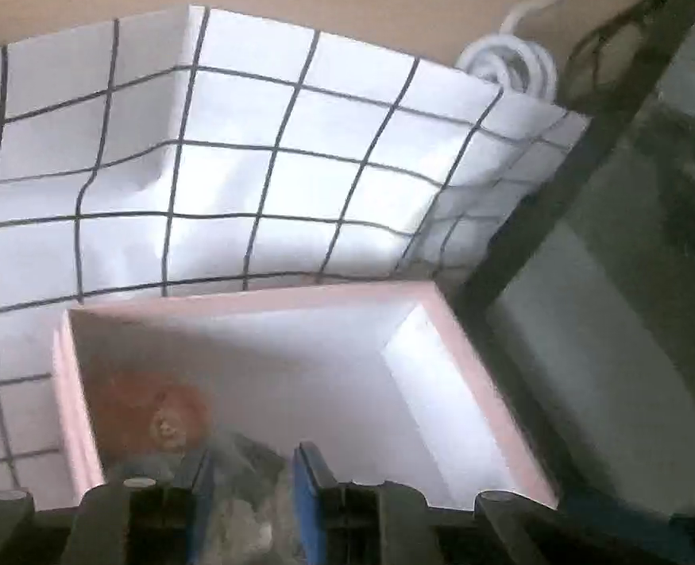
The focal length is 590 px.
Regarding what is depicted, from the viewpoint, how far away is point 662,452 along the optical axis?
0.916 feet

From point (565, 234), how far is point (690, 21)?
13.9cm

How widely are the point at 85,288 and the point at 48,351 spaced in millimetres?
34

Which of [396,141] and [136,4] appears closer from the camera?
[136,4]

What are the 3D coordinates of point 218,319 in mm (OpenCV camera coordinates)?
(-54, 16, 246)

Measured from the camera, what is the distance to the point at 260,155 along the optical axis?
273mm

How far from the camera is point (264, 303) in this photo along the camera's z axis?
25.7 centimetres

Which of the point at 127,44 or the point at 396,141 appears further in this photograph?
the point at 396,141

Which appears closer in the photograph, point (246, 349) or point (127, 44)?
point (127, 44)

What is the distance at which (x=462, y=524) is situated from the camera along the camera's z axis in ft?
0.284

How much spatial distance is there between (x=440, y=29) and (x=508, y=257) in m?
0.141

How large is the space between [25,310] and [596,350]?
0.293 meters

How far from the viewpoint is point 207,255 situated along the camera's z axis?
0.960ft

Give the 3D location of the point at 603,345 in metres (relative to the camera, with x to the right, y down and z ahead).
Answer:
(0.144, 0.033, 0.309)

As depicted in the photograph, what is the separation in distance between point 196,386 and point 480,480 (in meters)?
0.151

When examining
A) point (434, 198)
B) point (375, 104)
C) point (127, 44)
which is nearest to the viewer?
point (127, 44)

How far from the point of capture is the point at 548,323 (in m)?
0.336

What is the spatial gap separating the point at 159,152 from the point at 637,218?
9.53 inches

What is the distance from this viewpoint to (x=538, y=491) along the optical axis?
0.264 m

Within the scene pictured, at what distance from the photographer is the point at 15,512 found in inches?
2.90

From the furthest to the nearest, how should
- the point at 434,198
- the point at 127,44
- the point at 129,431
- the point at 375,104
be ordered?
the point at 434,198 > the point at 375,104 > the point at 129,431 > the point at 127,44

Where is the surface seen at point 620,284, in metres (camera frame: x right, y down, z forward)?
(0.150, 0.000, 0.299)

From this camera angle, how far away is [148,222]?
0.876 ft
